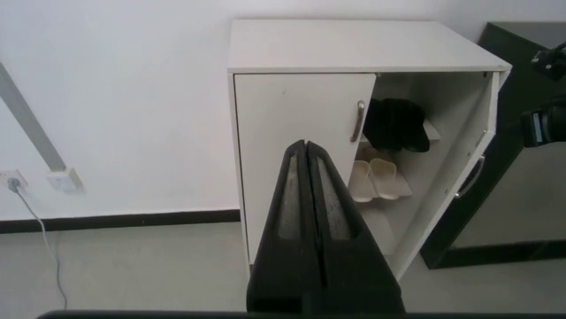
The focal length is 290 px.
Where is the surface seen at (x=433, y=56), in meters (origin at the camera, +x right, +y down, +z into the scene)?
(0.301, -0.209, 0.567)

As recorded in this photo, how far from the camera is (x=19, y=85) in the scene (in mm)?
770

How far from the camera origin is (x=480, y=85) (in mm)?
613

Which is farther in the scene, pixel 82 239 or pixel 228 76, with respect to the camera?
pixel 82 239

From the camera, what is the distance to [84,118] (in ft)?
2.793

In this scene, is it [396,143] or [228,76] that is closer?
[228,76]

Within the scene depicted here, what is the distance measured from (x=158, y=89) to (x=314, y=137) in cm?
49.4

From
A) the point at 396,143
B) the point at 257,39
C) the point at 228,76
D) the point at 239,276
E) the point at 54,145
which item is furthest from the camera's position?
the point at 239,276

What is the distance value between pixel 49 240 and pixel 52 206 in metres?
0.161

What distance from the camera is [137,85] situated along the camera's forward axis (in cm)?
80.2

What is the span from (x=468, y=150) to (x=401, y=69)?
292mm

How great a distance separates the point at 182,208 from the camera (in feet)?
3.822

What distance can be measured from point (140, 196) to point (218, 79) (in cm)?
58.3

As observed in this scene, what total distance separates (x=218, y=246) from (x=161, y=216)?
26.5cm

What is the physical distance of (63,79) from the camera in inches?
30.32

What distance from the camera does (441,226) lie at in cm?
101.0

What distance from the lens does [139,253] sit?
1118 millimetres

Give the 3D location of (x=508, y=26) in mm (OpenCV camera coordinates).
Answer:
(605, -362, 763)

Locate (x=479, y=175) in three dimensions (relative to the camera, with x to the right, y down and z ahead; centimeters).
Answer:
(58.1, 4.0, 83.7)

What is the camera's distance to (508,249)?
113.6 cm

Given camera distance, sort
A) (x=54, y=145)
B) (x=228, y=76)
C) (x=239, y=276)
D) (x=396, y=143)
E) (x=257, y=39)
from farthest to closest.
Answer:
(x=239, y=276)
(x=54, y=145)
(x=396, y=143)
(x=257, y=39)
(x=228, y=76)

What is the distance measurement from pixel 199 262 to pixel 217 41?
0.800 metres

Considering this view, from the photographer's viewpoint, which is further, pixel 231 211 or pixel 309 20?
pixel 231 211
